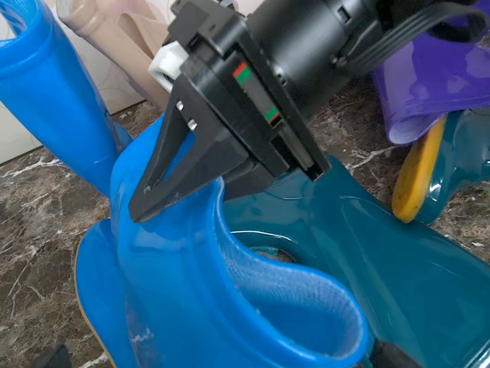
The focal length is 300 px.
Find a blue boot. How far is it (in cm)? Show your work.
Position in the image: (32, 69)
Endpoints: (9, 110), (82, 63)
Span in pixels = √((82 - 9)² + (110 - 63)²) = 87 px
Actual span ≈ 6.4 cm
Distance = focal length × actual span / span in pixels = 300 × 6.4 / 87 = 22.1 cm
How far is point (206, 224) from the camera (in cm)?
14.4
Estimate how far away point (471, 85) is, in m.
0.295
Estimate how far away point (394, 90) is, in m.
0.334
